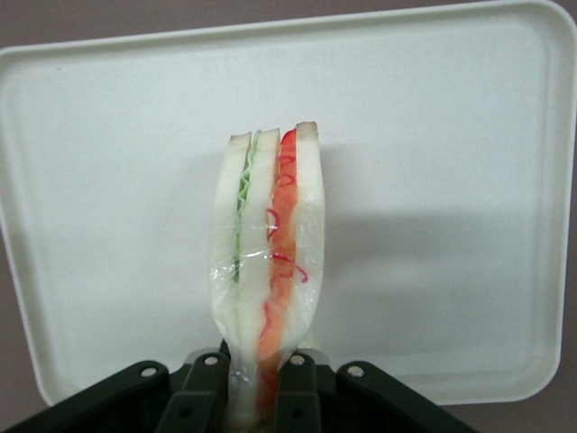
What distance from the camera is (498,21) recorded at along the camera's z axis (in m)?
0.217

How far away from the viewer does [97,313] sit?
26.0 cm

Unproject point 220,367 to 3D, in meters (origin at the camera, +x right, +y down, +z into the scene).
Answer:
(-0.023, 0.048, 0.114)

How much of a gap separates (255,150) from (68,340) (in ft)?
0.717

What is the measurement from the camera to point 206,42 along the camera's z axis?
225 mm

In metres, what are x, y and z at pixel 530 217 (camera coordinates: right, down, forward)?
(0.164, -0.002, 0.237)

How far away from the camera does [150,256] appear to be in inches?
9.90

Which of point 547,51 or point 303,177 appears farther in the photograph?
point 547,51

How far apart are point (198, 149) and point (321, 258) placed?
0.464 ft

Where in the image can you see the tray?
(451,180)

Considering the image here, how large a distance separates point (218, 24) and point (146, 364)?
205 millimetres

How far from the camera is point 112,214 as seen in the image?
24.7cm

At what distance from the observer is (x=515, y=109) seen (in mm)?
226

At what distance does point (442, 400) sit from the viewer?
0.262 metres

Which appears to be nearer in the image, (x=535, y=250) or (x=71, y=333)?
(x=535, y=250)

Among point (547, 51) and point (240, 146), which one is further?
point (547, 51)

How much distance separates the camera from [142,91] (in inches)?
9.11

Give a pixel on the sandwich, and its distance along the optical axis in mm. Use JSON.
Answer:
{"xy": [268, 234], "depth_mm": 138}

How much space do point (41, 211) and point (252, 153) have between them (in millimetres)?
180
